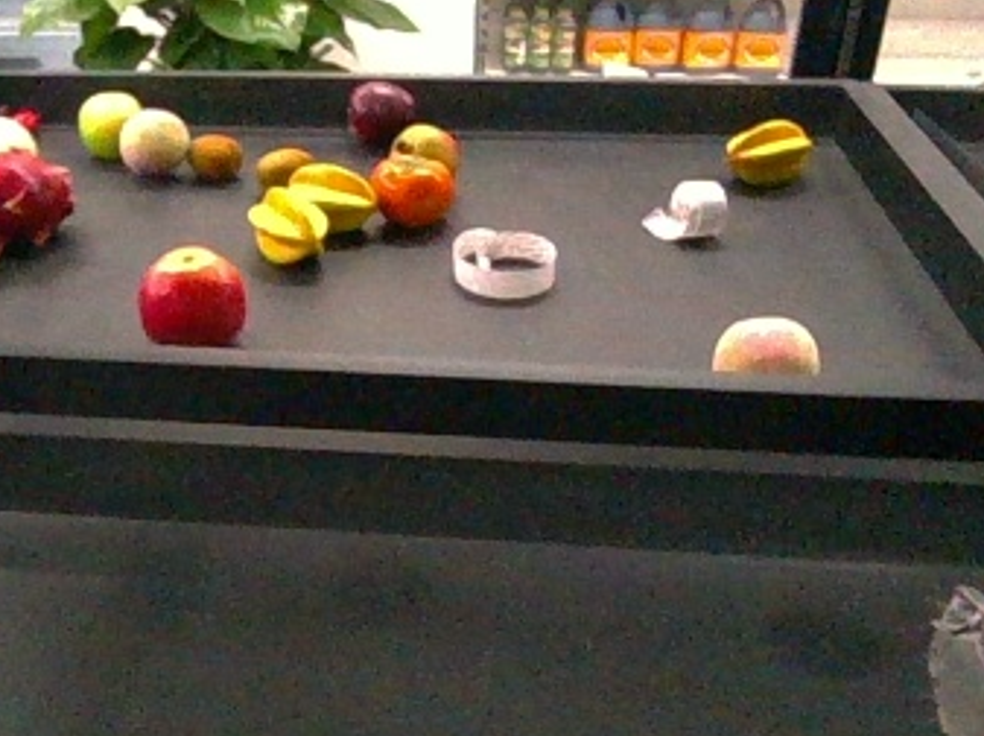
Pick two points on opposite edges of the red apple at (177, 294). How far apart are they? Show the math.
True size ≈ 9.2 cm
Endpoints: (138, 292), (246, 298)
Size in the image = √((246 − 138)² + (298 − 292)²) = 108 px
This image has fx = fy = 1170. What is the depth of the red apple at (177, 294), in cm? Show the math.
Depth = focal length × true size ÷ size in the image = 1170 × 9.2 ÷ 108 = 99.7 cm
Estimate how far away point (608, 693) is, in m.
0.664
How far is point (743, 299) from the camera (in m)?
1.055
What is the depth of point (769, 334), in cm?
89.3
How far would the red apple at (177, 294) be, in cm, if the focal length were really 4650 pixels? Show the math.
Depth = focal length × true size ÷ size in the image = 4650 × 9.2 ÷ 108 = 396.1 cm
